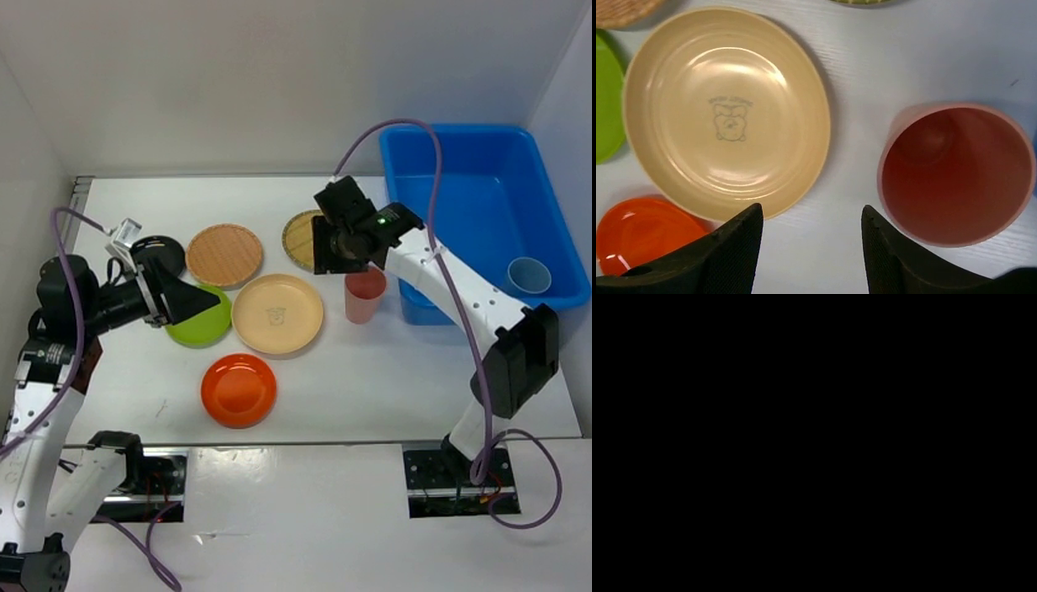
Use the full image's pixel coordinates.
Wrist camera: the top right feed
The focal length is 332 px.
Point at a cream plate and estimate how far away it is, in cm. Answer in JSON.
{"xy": [726, 113], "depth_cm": 32.2}
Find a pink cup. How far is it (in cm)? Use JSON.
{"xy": [957, 174], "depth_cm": 26.6}
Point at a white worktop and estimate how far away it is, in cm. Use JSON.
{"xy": [812, 290], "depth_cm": 37.1}
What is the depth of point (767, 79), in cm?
30.6
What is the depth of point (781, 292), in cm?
37.7
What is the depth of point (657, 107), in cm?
32.8
